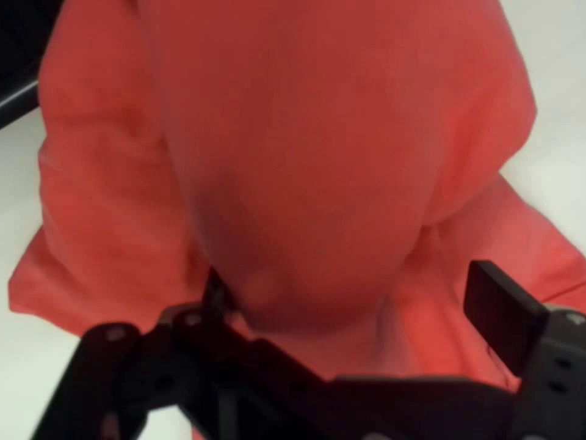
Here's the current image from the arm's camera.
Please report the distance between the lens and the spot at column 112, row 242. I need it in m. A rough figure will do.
Around 0.18 m.
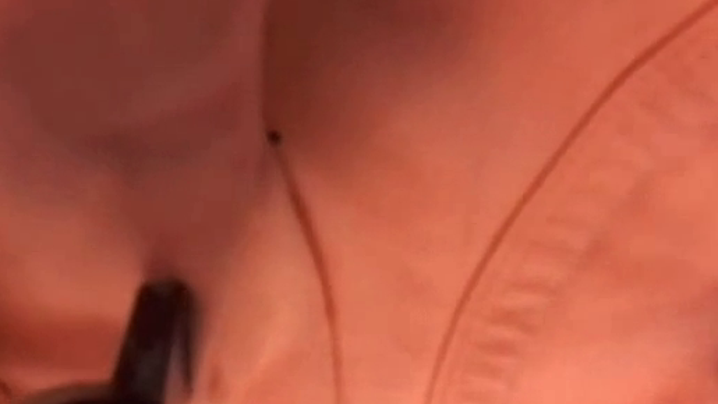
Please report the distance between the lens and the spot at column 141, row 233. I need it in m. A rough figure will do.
Around 0.14 m.
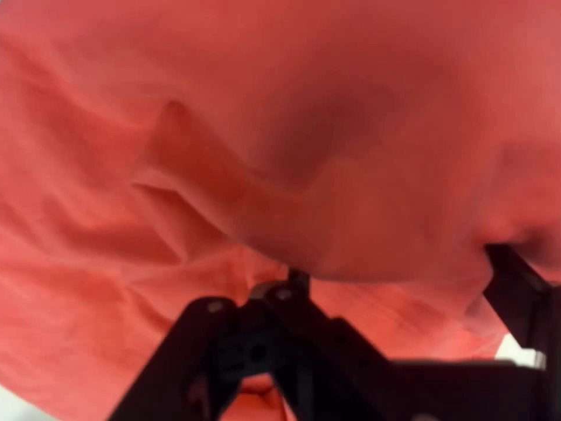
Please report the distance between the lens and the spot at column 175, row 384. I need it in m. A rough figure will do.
Around 0.09 m.
